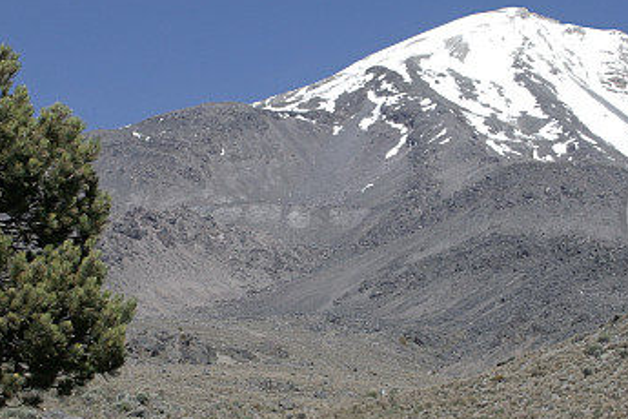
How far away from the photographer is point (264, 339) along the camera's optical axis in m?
71.7

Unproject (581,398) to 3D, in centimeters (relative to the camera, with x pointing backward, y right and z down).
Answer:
(-3225, 958, 676)

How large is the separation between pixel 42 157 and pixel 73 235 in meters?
1.16

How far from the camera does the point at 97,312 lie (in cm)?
1007

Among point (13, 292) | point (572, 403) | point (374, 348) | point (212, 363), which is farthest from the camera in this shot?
point (374, 348)

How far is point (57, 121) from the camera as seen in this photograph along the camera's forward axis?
35.1 ft

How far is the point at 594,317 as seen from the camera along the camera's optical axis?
7308 cm

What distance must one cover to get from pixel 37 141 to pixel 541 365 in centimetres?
3113

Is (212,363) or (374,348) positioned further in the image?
(374,348)

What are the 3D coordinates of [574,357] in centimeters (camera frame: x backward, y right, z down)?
(-3718, 1074, 614)

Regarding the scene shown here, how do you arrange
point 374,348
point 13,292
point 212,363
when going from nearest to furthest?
point 13,292, point 212,363, point 374,348

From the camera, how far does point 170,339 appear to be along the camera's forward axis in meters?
57.1

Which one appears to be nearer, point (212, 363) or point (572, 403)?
point (572, 403)

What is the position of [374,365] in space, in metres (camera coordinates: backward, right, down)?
(-65.88, 4.39, 11.45)

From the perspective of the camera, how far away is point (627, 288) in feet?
263

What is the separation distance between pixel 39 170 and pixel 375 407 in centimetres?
2875

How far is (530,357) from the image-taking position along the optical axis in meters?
41.5

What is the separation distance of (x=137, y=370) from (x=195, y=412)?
56.3ft

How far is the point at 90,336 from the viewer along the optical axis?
33.2ft

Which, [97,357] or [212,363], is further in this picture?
[212,363]

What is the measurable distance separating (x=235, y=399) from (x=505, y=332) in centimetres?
4187

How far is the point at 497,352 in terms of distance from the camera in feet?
225

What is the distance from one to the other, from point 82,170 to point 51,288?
170 cm
